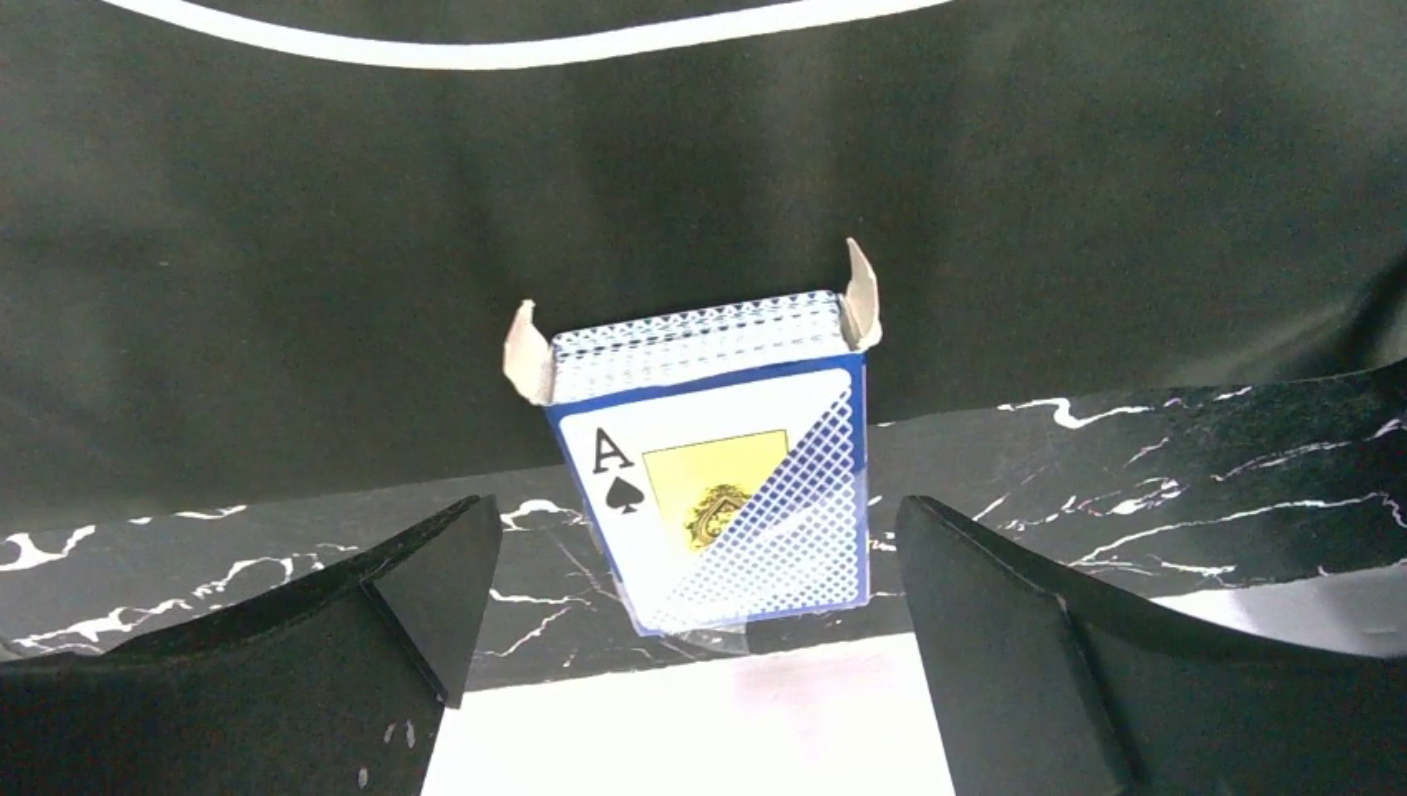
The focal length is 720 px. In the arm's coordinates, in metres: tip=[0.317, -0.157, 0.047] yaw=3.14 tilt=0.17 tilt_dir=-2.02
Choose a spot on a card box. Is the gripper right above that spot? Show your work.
Card box: pixel (701, 402)
Where the gripper would land: (691, 460)
Error right in the picture ≈ 0.002 m
Error up in the picture ≈ 0.017 m
Picture right, in the arm's axes = (cos(yaw), sin(yaw)) = (cos(3.14), sin(3.14)) = (-1.000, 0.002)
Picture up, in the arm's axes = (-sin(yaw), cos(yaw)) = (-0.002, -1.000)
Move = error right × picture right + error up × picture up = 0.002 × (-1.000, 0.002) + 0.017 × (-0.002, -1.000) = (-0.002, -0.017) m
Target = tip + move = (0.317, -0.157) + (-0.002, -0.017) = (0.315, -0.174) m
Length of the move = √((-0.002)² + (-0.017)²) = 0.017 m
Lined up (within 0.02 m)? 0.017 < 0.02, so yes
